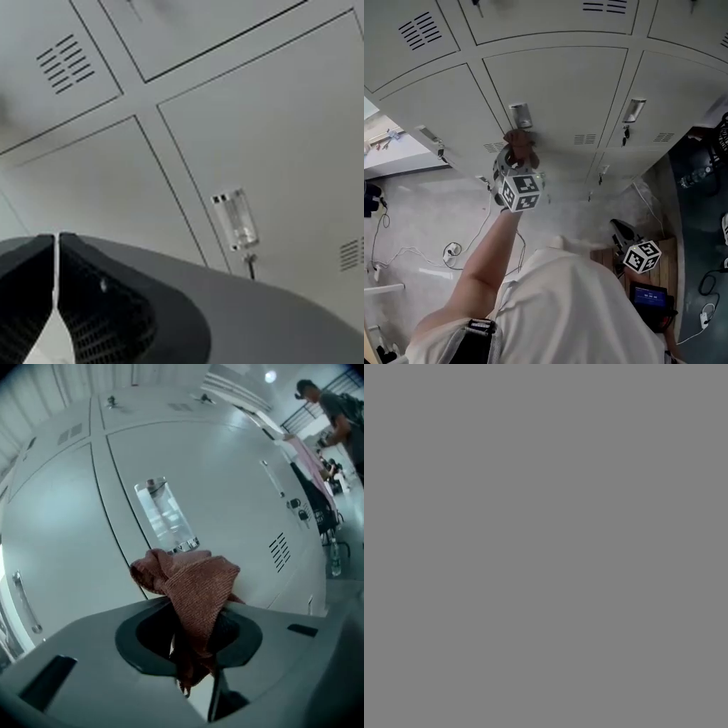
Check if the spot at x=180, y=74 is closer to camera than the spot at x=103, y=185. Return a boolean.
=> True
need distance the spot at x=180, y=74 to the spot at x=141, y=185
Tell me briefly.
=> Close to 16.3 centimetres.
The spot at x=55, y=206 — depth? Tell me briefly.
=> 41.3 centimetres or so.
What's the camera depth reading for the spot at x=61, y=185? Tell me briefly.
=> The depth is 39.0 centimetres.
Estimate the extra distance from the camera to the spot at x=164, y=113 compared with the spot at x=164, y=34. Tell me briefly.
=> 5.1 centimetres.
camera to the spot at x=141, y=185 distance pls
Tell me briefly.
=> That's 38.5 centimetres.
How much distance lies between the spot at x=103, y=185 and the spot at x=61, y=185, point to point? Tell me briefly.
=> Looks like 7.0 centimetres.
